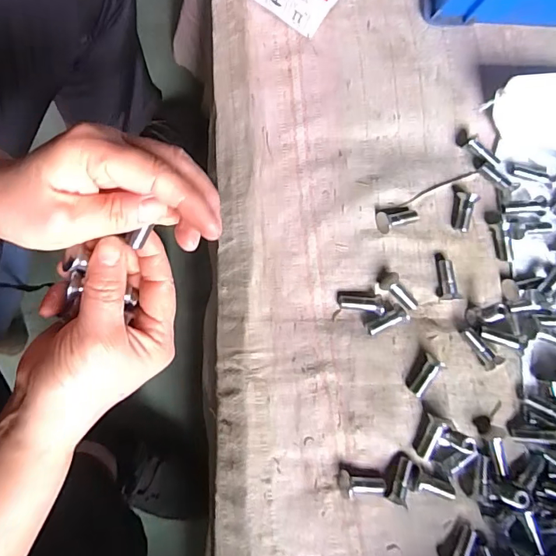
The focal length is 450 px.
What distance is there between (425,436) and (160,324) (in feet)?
0.869

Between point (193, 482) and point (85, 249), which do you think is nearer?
point (85, 249)

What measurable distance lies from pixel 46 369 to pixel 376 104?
0.374 meters

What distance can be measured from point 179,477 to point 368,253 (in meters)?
0.386

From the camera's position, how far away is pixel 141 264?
26.1 centimetres

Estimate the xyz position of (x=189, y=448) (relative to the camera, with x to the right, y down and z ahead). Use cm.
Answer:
(-11.8, 21.0, 60.5)

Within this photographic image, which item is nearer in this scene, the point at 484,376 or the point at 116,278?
the point at 116,278

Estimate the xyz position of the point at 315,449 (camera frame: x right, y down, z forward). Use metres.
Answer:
(0.025, 0.135, 0.409)

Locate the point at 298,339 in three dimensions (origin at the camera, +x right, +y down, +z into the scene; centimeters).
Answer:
(1.4, 4.9, 41.0)

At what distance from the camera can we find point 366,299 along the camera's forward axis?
0.422m

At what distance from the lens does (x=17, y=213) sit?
0.200m

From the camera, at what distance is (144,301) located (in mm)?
257

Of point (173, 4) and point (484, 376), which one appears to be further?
point (173, 4)

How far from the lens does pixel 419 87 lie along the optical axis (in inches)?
17.74

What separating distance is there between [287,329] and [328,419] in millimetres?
78

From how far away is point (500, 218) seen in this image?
45.1 centimetres

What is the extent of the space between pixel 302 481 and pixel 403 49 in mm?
408

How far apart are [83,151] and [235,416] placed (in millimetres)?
278

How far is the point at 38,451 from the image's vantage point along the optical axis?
22.9 cm

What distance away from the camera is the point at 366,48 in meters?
0.440

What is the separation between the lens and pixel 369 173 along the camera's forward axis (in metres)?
0.432

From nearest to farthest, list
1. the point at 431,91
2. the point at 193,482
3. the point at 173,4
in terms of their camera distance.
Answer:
the point at 431,91 < the point at 193,482 < the point at 173,4

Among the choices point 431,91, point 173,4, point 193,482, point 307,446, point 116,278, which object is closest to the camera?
point 116,278
